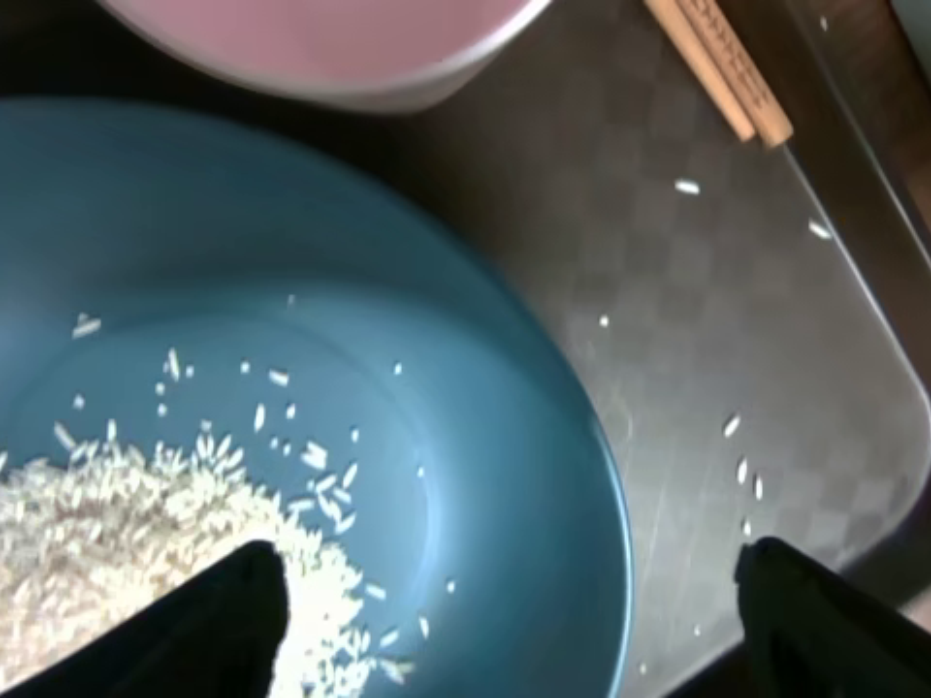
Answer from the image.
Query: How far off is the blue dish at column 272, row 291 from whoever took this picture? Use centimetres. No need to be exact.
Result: 15 cm.
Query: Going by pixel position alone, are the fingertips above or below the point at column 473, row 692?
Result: The fingertips appear above the point at column 473, row 692 in the picture.
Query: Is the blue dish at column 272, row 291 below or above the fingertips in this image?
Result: In the image, the blue dish at column 272, row 291 is above the fingertips.
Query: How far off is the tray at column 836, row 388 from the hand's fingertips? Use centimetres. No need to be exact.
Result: Something like 14 cm.
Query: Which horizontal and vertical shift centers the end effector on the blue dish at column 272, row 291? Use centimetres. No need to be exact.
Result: Translate 6 cm to the left and 2 cm up.
